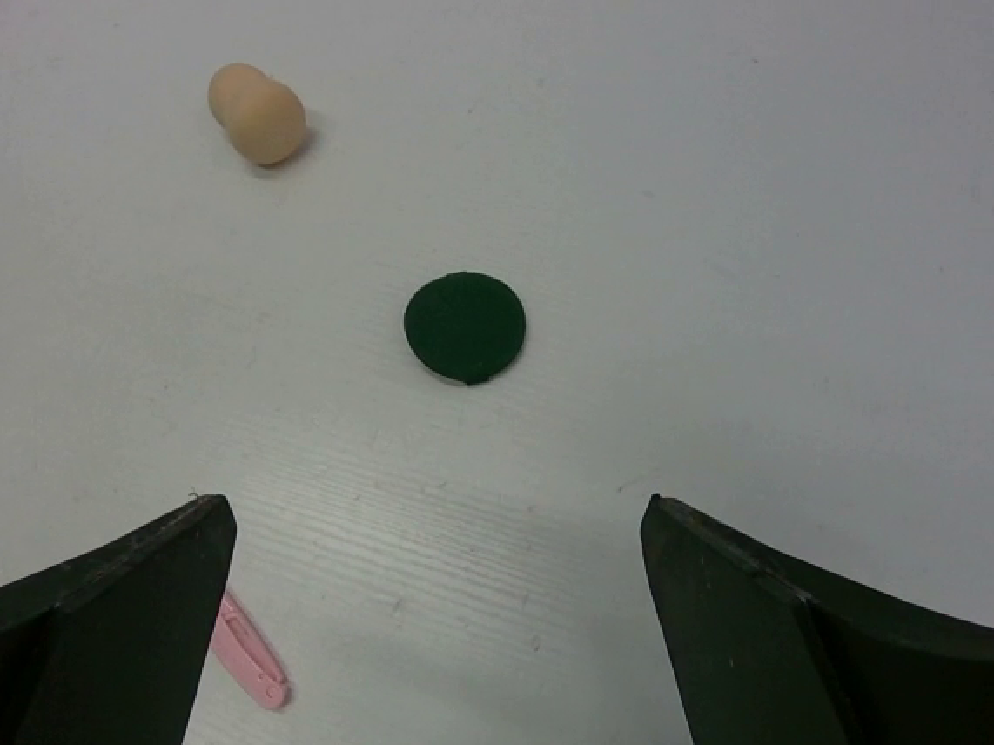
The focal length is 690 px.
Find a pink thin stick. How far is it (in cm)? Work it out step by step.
Location: (251, 650)
Opposite edges: (226, 667), (266, 639)
Apparent size = √((266 − 226)² + (667 − 639)²) = 49 px
Actual size ≈ 1.8 cm
Distance from the camera = focal length × actual size / apparent size = 690 × 1.8 / 49 = 25.3 cm
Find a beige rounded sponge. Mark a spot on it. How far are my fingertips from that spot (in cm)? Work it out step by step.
Where the fingertips would meet: at (432, 511), depth ≈ 14.9 cm
Beige rounded sponge: at (260, 114), depth ≈ 31.4 cm
Ahead = object depth − fingertip depth = 31.4 − 14.9 = 16.5 cm
Right of the fingertips ≈ -7.9 cm
Down from the fingertips ≈ -15.9 cm
Straight-line distance = √(ahead² + right² + down²) = √(16.5² + (-7.9)² + (-15.9)²) = 24.2 cm
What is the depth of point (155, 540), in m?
0.113
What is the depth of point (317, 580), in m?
0.269
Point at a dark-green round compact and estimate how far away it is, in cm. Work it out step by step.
Location: (465, 329)
Opposite edges: (418, 360), (513, 292)
Apparent size = √((513 − 418)² + (360 − 292)²) = 117 px
Actual size ≈ 5.1 cm
Distance from the camera = focal length × actual size / apparent size = 690 × 5.1 / 117 = 30.1 cm
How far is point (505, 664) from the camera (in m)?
0.252
